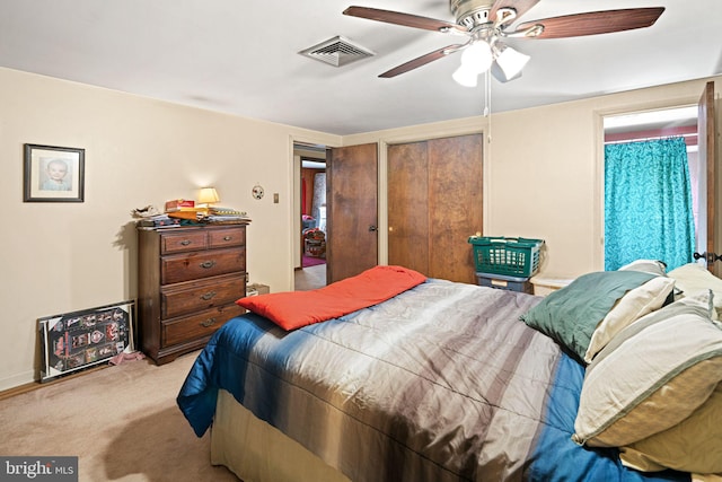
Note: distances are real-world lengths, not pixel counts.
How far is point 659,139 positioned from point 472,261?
8.24ft

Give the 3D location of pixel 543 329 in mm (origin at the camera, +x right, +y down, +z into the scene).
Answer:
(825, 398, 1695)

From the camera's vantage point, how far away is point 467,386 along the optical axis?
1210 mm

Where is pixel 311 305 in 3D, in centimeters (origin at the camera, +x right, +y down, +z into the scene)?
(-25, 33, 191)

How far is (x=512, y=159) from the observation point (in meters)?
3.90

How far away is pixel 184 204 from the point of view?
3.41 metres

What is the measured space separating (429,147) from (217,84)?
253 cm

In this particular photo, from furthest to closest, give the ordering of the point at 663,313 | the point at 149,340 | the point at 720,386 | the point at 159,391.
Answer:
the point at 149,340
the point at 159,391
the point at 663,313
the point at 720,386

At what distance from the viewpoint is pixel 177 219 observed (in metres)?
3.22

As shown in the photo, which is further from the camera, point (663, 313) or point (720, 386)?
point (663, 313)

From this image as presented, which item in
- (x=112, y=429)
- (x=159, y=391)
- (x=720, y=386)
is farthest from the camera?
(x=159, y=391)

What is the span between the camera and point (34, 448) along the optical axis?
201 cm

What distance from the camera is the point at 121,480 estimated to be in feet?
5.87

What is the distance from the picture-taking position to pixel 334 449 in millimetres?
1272

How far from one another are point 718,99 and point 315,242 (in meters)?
7.37

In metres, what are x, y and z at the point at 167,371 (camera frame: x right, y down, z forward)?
(-1.51, 1.02, 2.93)

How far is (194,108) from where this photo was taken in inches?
143

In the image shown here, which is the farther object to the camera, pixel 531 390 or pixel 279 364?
pixel 279 364

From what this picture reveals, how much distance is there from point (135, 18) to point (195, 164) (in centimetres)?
185

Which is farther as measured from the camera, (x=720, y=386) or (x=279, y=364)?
(x=279, y=364)

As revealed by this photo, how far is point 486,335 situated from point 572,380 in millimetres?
437

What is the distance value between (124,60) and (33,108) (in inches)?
35.6

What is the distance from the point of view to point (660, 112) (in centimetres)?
338
